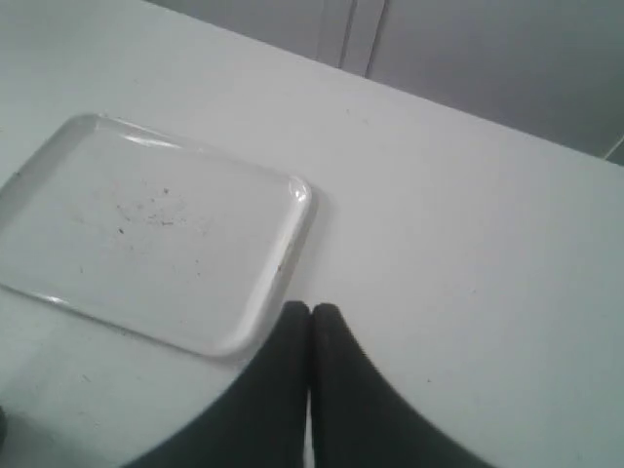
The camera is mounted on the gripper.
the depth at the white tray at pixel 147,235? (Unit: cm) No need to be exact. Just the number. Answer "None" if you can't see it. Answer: 42
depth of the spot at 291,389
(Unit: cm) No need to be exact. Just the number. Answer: 8
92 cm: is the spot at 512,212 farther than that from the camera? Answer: no
